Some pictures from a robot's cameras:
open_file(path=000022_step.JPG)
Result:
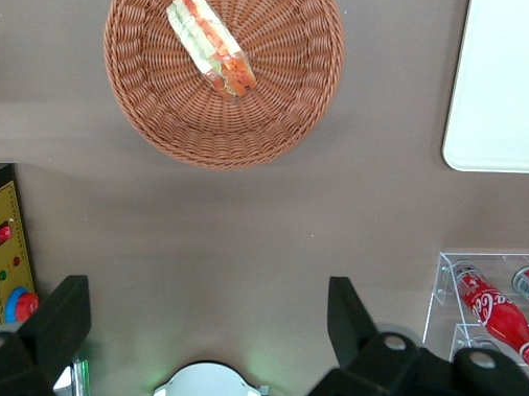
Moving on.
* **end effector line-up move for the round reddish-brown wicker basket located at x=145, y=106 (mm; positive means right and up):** (-113, 51)
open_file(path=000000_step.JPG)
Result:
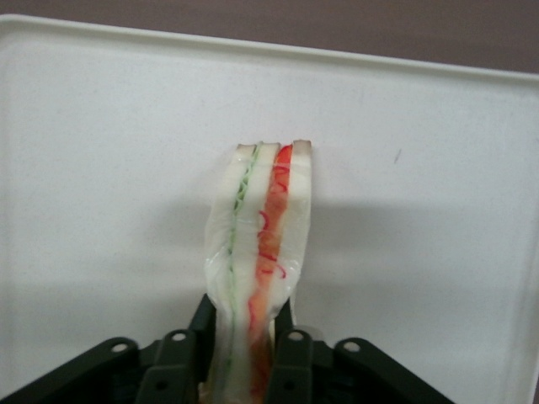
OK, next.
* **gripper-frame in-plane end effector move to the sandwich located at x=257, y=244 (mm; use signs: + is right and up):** (6, 38)
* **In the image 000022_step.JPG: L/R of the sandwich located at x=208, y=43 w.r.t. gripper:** left
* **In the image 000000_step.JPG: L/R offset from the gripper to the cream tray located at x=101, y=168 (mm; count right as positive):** -94
